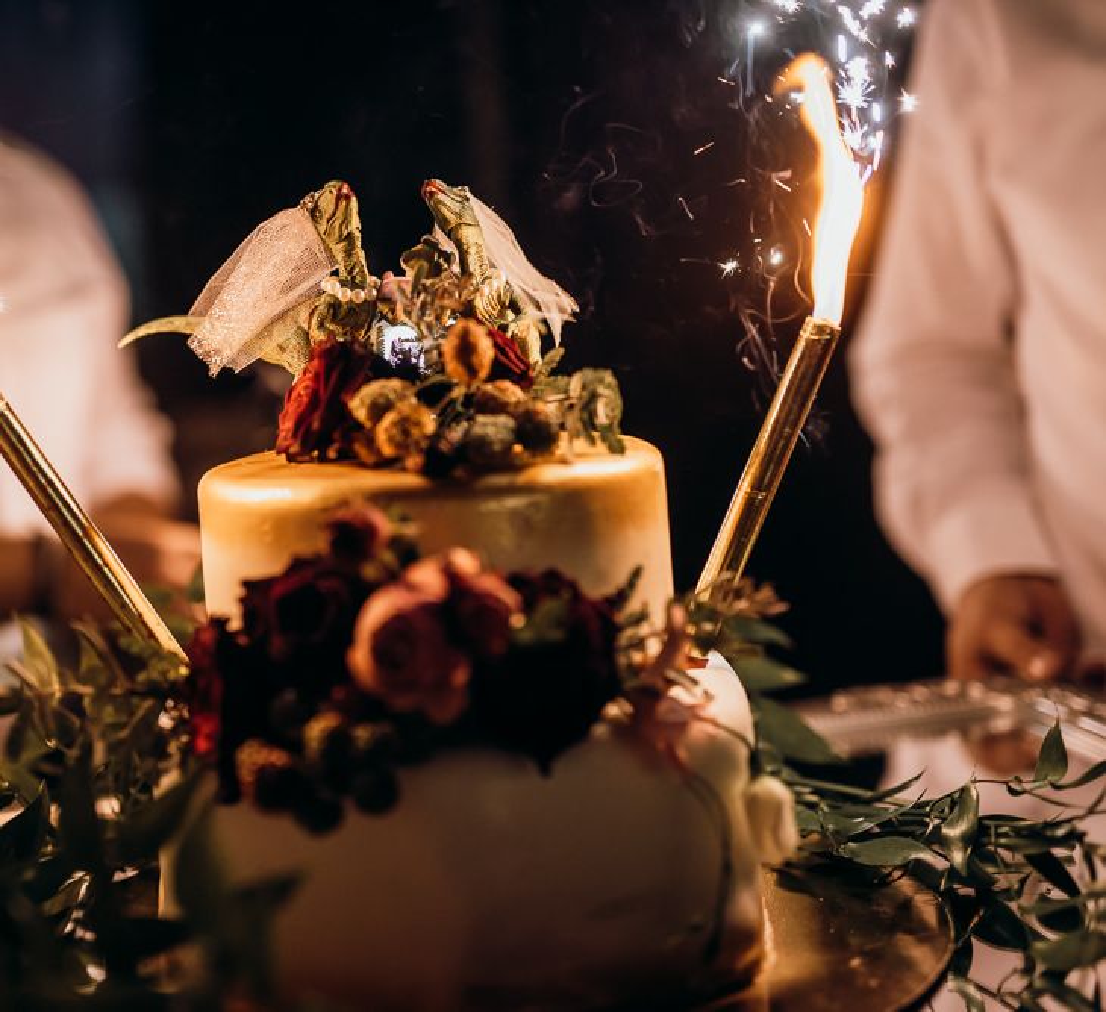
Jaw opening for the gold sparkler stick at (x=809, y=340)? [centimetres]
Maybe 1.4 centimetres.
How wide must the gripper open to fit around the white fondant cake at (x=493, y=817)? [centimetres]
20.1 centimetres or so.
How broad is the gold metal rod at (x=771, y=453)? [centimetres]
About 1.5 centimetres.
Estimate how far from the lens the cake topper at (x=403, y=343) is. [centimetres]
Roughly 72.9 centimetres.
